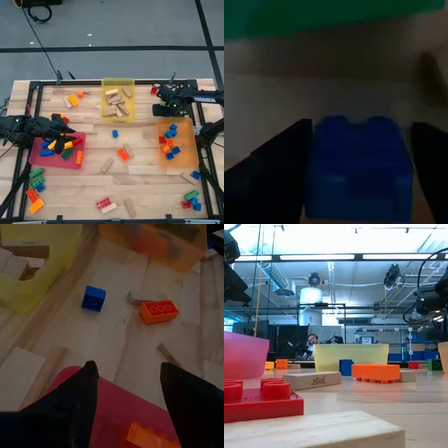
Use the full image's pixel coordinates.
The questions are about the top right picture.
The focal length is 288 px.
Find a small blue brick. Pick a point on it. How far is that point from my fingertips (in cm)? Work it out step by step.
Where the fingertips would meet: at (365, 129), depth ≈ 10.9 cm
Small blue brick: at (357, 164), depth ≈ 7.9 cm
Forward = object depth - fingertip depth = 7.9 - 10.9 = -3.0 cm
Right of the fingertips ≈ -0.5 cm
Down from the fingertips ≈ 0.4 cm
Total distance = √(forward² + right² + down²) = √((-3.0)² + (-0.5)² + 0.4²) = 3.1 cm
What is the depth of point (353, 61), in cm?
10.7
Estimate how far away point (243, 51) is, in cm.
10.8
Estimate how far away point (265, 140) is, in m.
0.12
